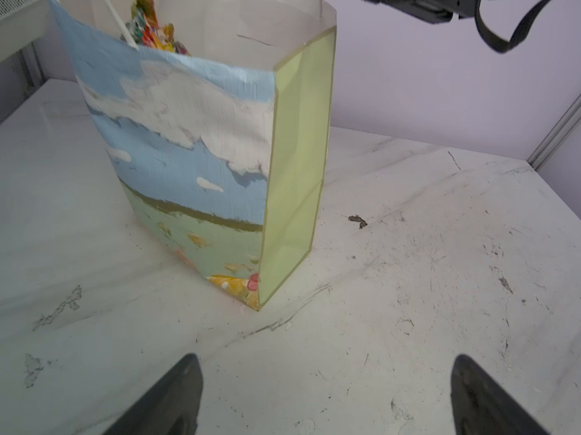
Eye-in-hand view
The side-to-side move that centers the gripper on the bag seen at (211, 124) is 3 in to the left.
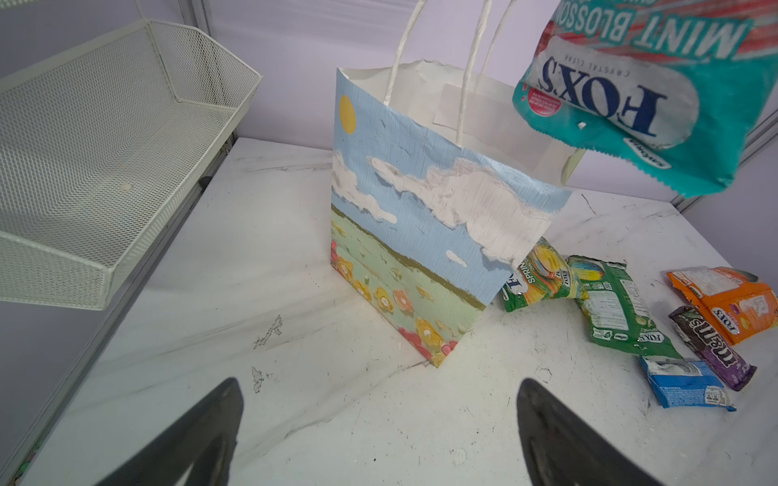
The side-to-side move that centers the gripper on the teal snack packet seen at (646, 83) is 5 in to the right.
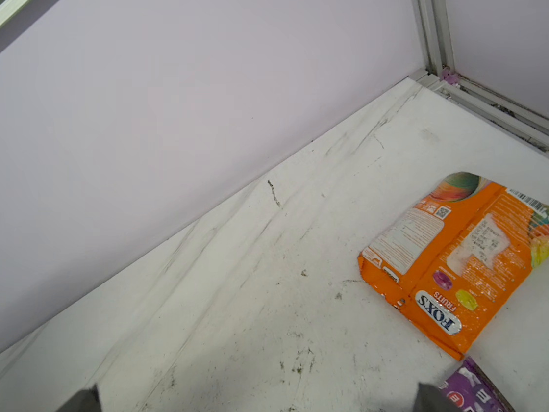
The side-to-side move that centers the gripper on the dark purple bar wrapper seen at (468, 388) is 7 in to the right.
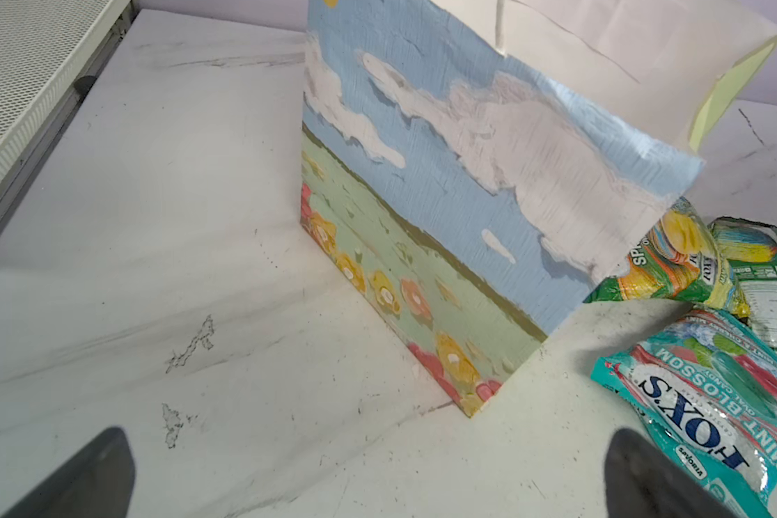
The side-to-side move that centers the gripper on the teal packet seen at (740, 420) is 10 in to the right.
